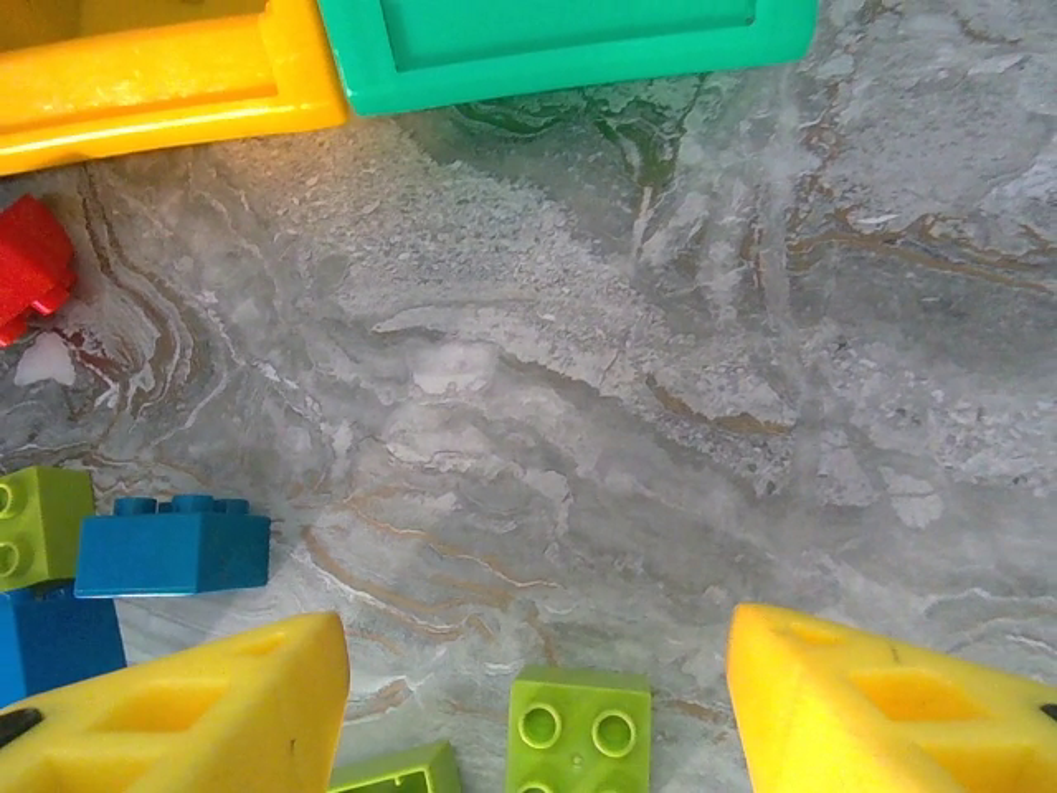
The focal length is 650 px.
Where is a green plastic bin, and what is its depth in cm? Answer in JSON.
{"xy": [562, 75], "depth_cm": 16.7}
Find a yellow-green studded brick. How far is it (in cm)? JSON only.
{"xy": [578, 727], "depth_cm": 14.2}
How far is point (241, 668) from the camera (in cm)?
7.3
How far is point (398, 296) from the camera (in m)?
0.192
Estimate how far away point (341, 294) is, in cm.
19.4
